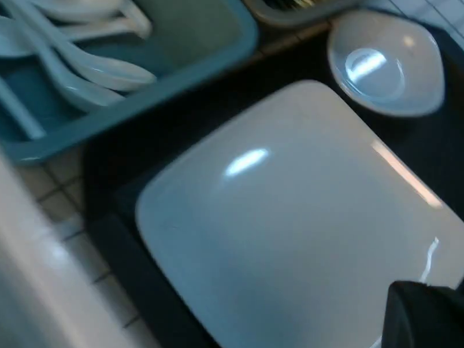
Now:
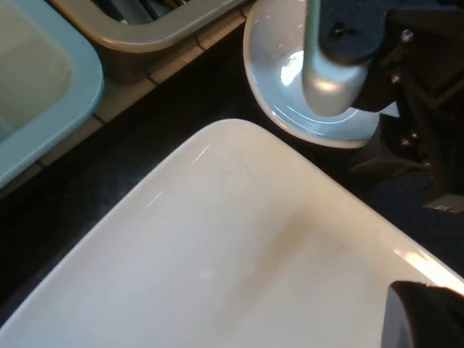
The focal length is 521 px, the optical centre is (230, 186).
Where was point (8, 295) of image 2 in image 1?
[168, 159]
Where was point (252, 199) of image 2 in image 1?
[318, 135]
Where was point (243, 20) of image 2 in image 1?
[328, 26]
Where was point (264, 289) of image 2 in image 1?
[319, 190]
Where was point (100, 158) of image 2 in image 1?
[227, 92]
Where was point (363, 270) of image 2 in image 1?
[383, 193]
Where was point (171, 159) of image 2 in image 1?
[273, 99]
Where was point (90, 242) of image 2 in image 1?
[220, 137]
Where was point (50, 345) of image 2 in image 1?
[191, 190]
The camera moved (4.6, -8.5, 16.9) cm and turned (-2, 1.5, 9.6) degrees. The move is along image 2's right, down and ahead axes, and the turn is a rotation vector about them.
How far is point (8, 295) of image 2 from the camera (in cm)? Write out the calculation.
In image 1: (168, 159)
Lens distortion: small
With the camera's turn undone = (168, 159) rotated by (2, -1.5, -9.6) degrees = (149, 153)
Disparity in y = 153 − 295 = -142 px
Pixels from centre = 153 − 186 = -33 px
Depth = (focal length × move down − pixels from centre × move ahead) / disparity = (521 × (-8.5) − (-33) × 16.9) / (-142) = (-4428.5 − (-557.7)) / (-142) = -3870.8 / (-142) = 27.3 cm
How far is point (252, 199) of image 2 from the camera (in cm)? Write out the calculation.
In image 1: (318, 135)
Lens distortion: small
With the camera's turn undone = (318, 135) rotated by (2, -1.5, -9.6) degrees = (293, 104)
Disparity in y = 104 − 199 = -95 px
Pixels from centre = 104 − 186 = -82 px
Depth = (focal length × move down − pixels from centre × move ahead) / disparity = (521 × (-8.5) − (-82) × 16.9) / (-95) = (-4428.5 − (-1385.8)) / (-95) = -3042.7 / (-95) = 32.0 cm
